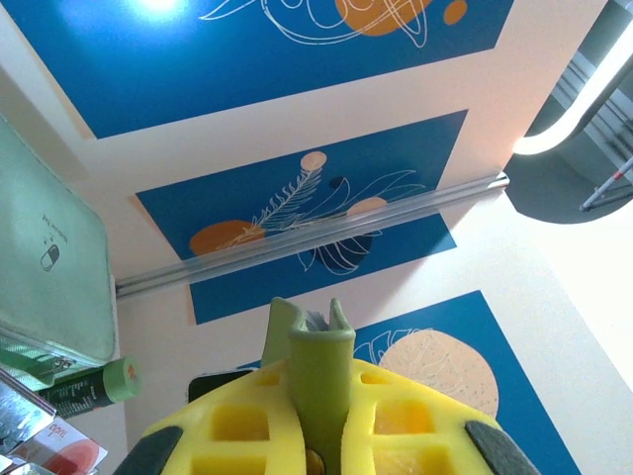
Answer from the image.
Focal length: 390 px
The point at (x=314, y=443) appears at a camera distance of 6.7 centimeters.
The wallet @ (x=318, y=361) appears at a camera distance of 7.1 centimeters.
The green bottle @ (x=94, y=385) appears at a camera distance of 44.8 centimeters.
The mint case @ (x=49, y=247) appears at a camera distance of 40.7 centimeters.
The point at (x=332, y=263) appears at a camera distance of 89.9 centimeters.
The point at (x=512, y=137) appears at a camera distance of 85.7 centimeters.
